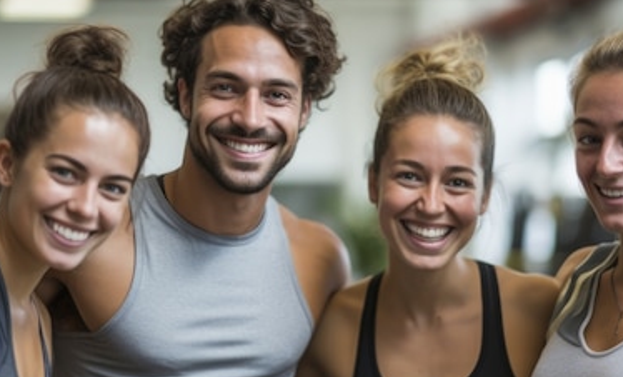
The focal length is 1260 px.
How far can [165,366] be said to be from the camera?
2443 mm

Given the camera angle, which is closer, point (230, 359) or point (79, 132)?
point (79, 132)

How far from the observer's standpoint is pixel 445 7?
1364 cm

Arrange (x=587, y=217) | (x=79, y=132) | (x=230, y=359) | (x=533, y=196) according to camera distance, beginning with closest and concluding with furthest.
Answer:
(x=79, y=132) → (x=230, y=359) → (x=587, y=217) → (x=533, y=196)

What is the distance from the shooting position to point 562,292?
2.51 metres

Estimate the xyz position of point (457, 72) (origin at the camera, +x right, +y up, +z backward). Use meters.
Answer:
(0.31, 0.25, -2.67)

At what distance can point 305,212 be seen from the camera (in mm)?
13090

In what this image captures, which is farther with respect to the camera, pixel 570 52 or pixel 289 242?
pixel 570 52

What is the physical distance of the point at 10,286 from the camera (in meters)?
2.04

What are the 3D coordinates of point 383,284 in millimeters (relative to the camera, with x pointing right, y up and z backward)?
(156, -206, -2691)

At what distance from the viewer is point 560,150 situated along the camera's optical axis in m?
11.7

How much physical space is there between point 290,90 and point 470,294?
563 mm

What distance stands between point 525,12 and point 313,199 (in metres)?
2.88

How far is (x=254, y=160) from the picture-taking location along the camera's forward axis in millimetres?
2470

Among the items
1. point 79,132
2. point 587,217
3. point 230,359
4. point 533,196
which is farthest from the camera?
point 533,196

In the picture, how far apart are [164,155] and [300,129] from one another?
9986mm

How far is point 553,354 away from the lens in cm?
226

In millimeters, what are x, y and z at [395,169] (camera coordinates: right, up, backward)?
(169, 38, -2515)

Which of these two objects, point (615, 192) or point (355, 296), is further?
point (355, 296)

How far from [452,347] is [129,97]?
864mm

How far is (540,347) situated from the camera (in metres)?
2.49

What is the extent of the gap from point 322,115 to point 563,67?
272cm

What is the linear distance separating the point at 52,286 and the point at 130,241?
0.19m
